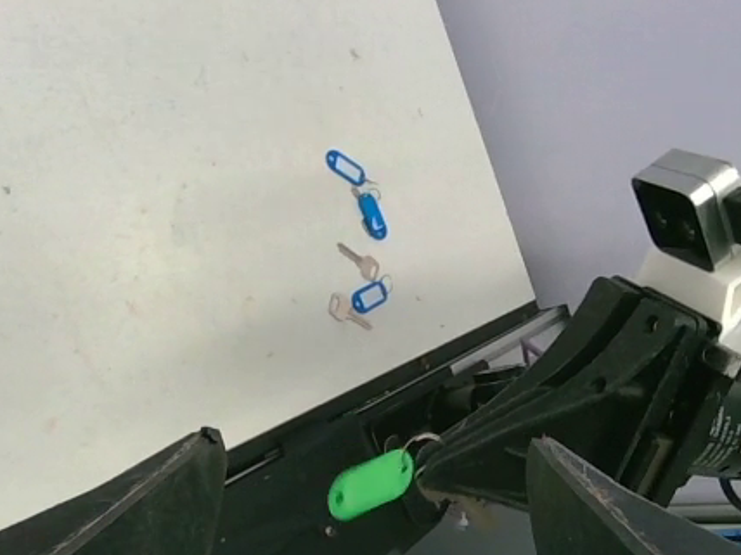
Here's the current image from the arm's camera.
State the distance between the gripper fingertips and the green tag near (x=381, y=479).
(A) 0.57 m (B) 0.14 m (C) 0.28 m
Answer:
(B)
